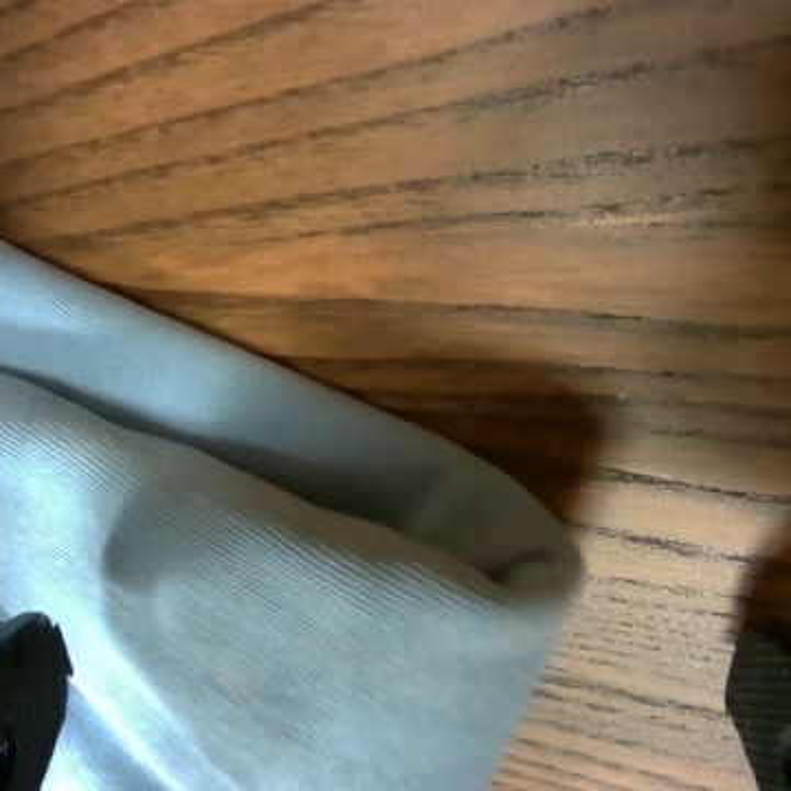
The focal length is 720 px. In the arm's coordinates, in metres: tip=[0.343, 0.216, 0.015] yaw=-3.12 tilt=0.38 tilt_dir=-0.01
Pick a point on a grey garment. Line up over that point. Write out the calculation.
Grey garment: pixel (299, 574)
Going straight down, the gripper lands at: (396, 654)
Gap right in the image: about -0.014 m
Gap up in the image: about 0.009 m
Image right, in the arm's axes = (cos(yaw), sin(yaw)) = (cos(-3.12), sin(-3.12)) = (-1.000, -0.022)
Image up, in the arm's axes = (-sin(yaw), cos(yaw)) = (0.022, -1.000)
Move = gap right * image right + gap up * image up = -0.014 * (-1.000, -0.022) + 0.009 * (0.022, -1.000) = (0.014, -0.009) m
Goal = tip + move = (0.343, 0.216) + (0.014, -0.009) = (0.357, 0.207) m
Length of the move = sqrt(0.014^2 + (-0.009)^2) = 0.017 m
Already lined up (within 0.02 m)? 0.017 < 0.02, so yes
